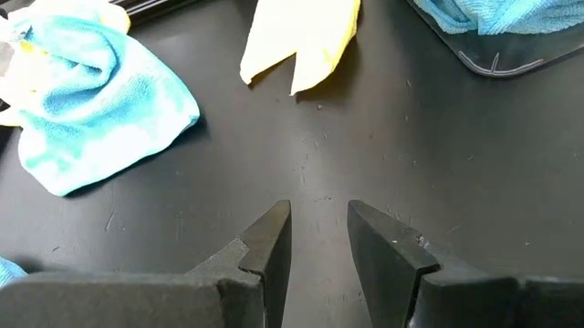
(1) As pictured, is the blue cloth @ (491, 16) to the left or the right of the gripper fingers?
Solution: Right
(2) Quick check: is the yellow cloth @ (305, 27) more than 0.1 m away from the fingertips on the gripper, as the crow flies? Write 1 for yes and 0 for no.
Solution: 1
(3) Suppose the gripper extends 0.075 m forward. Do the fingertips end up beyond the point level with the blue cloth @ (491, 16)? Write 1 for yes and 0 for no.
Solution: 0
